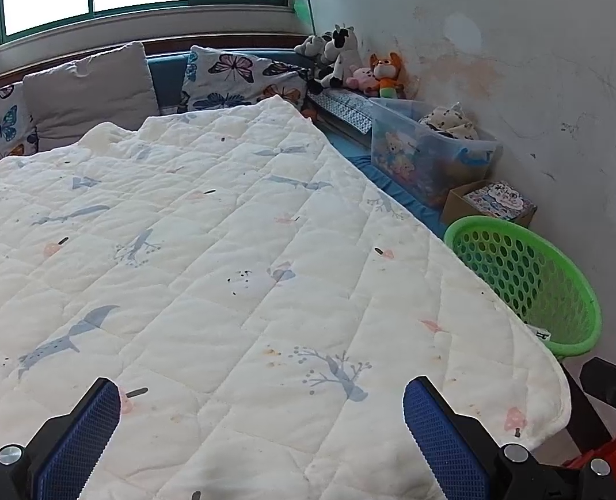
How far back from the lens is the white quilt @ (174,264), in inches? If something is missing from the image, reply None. About 11.8 in
